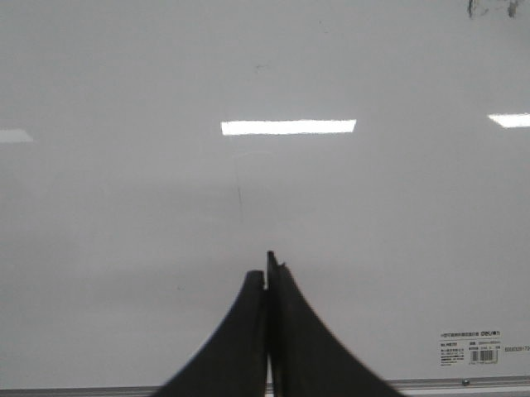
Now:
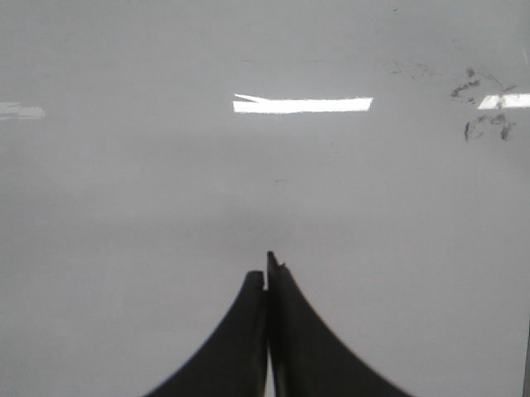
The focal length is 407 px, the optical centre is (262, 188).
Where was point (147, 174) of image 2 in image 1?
[106, 59]
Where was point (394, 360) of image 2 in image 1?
[398, 281]
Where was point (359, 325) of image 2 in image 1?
[356, 239]
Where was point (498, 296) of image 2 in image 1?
[515, 201]
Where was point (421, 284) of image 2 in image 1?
[427, 188]
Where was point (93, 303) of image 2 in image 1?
[40, 219]
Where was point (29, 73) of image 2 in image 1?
out of view
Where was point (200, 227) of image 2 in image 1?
[169, 123]
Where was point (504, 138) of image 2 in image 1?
[511, 16]
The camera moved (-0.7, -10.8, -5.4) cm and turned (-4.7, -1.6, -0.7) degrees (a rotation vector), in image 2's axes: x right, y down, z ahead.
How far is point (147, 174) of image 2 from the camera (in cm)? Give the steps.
Same point in image 1: (106, 59)
Lens distortion: small
Without the rotation = (106, 59) rotated by (4.7, 1.6, 0.7) degrees = (116, 21)
Parallax in y = 21 − 174 = -153 px
Pixels from centre = 21 − 188 = -167 px
Depth = (focal length × move down − pixels from centre × move ahead) ÷ parallax = (407 × (-10.8) − (-167) × (-5.4)) ÷ (-153) = (-4395.6 − 901.8) ÷ (-153) = -5297.4 ÷ (-153) = 34.6 cm
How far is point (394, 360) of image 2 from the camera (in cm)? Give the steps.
Same point in image 1: (398, 281)
Lens distortion: small
Without the rotation = (398, 281) rotated by (4.7, 1.6, 0.7) degrees = (408, 249)
Parallax in y = 249 − 360 = -111 px
Pixels from centre = 249 − 188 = 61 px
Depth = (focal length × move down − pixels from centre × move ahead) ÷ parallax = (407 × (-10.8) − 61 × (-5.4)) ÷ (-111) = (-4395.6 − (-329.4)) ÷ (-111) = -4066.2 ÷ (-111) = 36.6 cm
